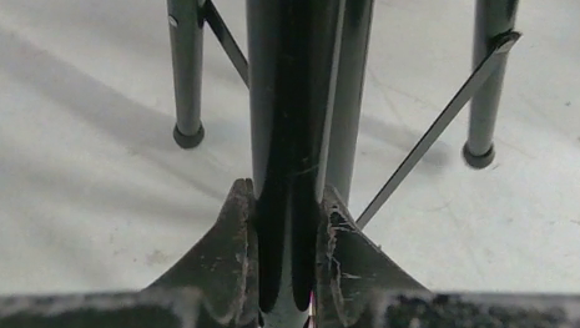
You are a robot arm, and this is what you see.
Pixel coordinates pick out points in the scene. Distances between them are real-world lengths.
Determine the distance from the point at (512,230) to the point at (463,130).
7.0 centimeters
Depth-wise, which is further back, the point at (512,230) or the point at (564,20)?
the point at (564,20)
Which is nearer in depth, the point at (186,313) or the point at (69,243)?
the point at (186,313)
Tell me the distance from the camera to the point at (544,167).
33.9 centimeters
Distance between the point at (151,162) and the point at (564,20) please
31.3 centimeters
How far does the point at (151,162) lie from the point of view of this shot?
33.9 centimeters
